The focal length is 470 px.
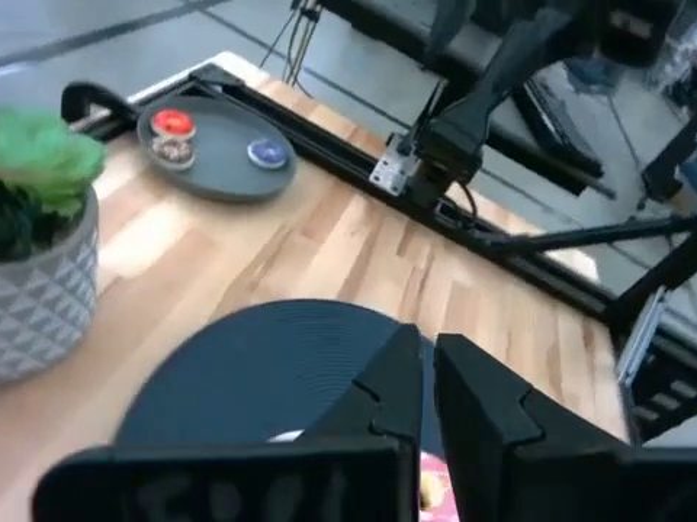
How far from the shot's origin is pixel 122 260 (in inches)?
18.35

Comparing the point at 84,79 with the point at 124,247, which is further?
the point at 84,79

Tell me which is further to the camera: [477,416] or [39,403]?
[39,403]

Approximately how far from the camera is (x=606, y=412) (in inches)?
22.49

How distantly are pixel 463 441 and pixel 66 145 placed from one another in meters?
0.351

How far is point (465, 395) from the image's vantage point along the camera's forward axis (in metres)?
0.076

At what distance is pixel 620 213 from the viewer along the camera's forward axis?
313.0 centimetres

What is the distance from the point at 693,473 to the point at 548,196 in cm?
309.7

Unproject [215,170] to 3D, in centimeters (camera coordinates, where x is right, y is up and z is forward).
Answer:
(-16.3, 11.2, 59.9)

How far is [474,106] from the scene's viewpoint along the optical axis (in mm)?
601

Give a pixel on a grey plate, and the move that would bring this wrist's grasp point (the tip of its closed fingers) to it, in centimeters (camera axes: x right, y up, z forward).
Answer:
(217,148), offset (-18.9, 16.7, 52.2)

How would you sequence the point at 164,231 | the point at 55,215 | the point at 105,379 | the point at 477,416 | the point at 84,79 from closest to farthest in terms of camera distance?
the point at 477,416, the point at 55,215, the point at 105,379, the point at 164,231, the point at 84,79

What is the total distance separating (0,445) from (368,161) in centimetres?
55.6

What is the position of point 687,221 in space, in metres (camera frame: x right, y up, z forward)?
(0.459, 0.054, 0.595)

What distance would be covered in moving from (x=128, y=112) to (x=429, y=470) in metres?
0.519

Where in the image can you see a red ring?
(172, 126)

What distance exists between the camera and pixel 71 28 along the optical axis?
228.4 centimetres

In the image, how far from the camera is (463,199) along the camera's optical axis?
2.487 ft

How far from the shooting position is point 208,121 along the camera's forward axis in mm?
664

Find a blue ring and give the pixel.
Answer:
[266, 152]
